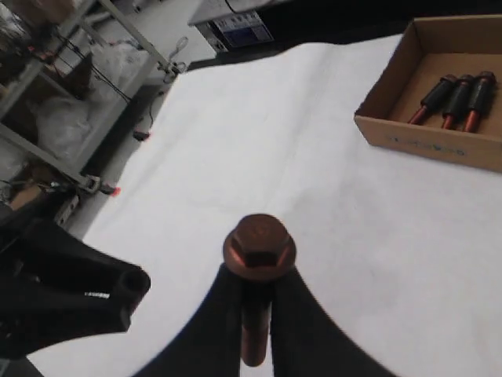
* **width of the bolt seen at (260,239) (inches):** 0.6
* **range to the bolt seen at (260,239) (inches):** 3.7
